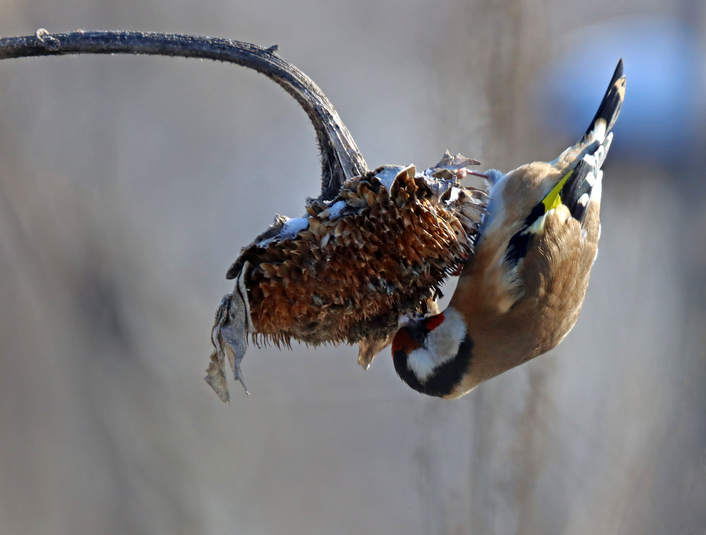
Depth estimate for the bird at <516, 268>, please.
~22.6 cm.
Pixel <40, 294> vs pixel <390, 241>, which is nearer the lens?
Pixel <390, 241>.
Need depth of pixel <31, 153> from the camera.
~30.5 cm.
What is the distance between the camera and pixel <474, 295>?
~22.1 cm.
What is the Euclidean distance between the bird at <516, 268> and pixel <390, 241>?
~8.4 cm.
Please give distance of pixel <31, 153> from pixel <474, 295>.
~22.1 cm.
